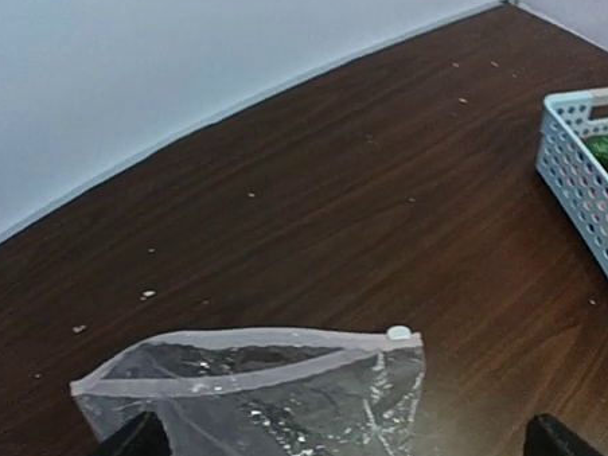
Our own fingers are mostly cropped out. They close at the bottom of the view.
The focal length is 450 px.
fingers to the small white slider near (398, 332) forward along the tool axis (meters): 0.187
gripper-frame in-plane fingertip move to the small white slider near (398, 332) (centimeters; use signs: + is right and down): [+3.8, +12.2]
